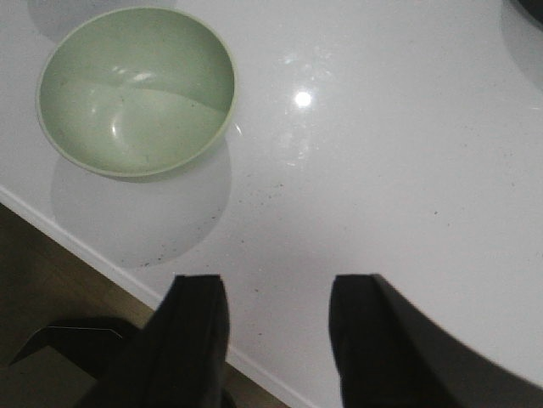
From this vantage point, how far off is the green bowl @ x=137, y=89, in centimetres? About 33.6 cm.
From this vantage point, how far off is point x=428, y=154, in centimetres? About 33.7 cm.
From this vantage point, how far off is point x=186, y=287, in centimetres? About 10.4 cm.
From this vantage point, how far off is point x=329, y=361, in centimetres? About 28.3 cm.
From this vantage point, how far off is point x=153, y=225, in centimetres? About 31.2 cm.
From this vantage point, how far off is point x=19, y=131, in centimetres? About 33.7 cm.
